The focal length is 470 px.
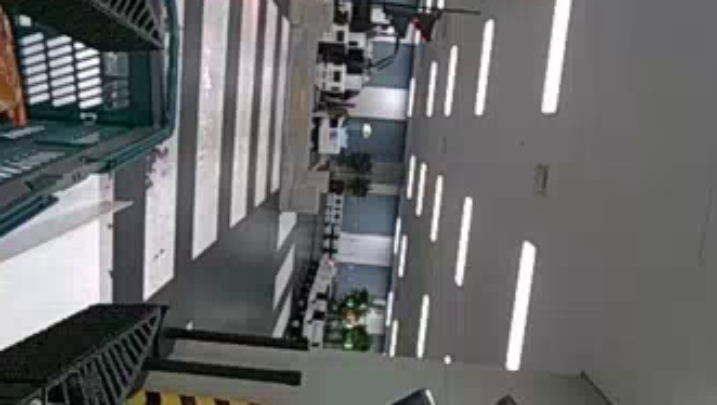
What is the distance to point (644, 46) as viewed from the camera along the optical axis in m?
2.812

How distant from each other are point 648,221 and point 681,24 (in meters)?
1.061

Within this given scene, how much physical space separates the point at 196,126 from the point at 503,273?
3.400 metres

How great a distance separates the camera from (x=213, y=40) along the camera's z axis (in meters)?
3.145

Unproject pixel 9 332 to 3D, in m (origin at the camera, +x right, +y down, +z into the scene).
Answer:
(-0.355, 0.133, 0.463)

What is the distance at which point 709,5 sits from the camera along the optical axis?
7.604 ft

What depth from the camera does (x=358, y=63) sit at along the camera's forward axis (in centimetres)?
946.3

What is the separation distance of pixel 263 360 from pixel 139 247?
118.9 centimetres

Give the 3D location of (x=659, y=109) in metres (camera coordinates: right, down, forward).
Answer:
(1.647, -0.514, 2.621)

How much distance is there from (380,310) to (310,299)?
345.7 centimetres

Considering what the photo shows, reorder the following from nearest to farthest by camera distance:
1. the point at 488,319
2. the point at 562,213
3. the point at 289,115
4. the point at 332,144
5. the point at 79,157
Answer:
1. the point at 79,157
2. the point at 562,213
3. the point at 488,319
4. the point at 289,115
5. the point at 332,144

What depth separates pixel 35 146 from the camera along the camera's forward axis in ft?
1.151

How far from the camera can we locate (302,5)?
6114 millimetres

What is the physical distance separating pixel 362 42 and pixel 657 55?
25.148ft

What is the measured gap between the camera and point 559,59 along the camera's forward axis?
3.950 meters

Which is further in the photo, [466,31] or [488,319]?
[466,31]

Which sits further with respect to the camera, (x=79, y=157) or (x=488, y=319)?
(x=488, y=319)

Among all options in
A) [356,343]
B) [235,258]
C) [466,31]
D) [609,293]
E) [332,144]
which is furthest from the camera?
[356,343]

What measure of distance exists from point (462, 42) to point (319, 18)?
2.657m

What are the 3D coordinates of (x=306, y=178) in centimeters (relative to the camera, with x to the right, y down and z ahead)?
(-86.3, -39.9, 772.7)

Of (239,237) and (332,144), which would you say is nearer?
(239,237)

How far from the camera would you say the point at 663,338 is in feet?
8.109

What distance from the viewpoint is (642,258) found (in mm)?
2684
